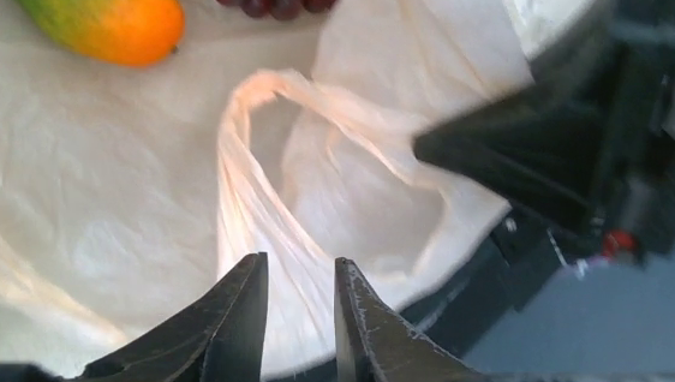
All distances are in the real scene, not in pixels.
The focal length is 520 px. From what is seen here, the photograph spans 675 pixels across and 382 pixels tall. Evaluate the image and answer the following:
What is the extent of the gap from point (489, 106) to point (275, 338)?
0.394 feet

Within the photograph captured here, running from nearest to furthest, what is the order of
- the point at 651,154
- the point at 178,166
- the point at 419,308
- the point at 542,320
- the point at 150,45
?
the point at 651,154
the point at 150,45
the point at 178,166
the point at 419,308
the point at 542,320

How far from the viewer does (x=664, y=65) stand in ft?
0.406

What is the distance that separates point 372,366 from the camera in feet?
0.242

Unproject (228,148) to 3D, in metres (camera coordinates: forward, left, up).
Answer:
(0.218, 0.046, 0.018)

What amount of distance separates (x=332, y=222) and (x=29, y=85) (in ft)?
0.611

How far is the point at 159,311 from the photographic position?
31.9 cm

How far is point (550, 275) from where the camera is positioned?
0.466 meters

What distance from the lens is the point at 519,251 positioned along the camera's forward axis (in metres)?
0.446

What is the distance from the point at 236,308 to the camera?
0.102 meters

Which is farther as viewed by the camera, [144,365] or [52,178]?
[52,178]

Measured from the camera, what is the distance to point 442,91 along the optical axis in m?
0.207

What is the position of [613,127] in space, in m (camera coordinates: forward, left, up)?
(0.146, -0.078, 0.018)

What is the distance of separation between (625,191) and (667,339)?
49.7 centimetres

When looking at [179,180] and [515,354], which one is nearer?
[179,180]

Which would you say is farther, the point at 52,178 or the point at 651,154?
the point at 52,178

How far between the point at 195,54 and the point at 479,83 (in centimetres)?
19.2

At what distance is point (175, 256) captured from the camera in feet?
1.055

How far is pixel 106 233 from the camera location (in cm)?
30.2

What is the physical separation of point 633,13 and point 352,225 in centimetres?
14.6

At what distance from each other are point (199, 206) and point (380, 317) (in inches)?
9.76

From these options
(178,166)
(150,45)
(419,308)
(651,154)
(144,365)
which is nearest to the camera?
(144,365)

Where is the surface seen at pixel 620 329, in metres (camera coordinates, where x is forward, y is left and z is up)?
(0.513, -0.279, -0.137)
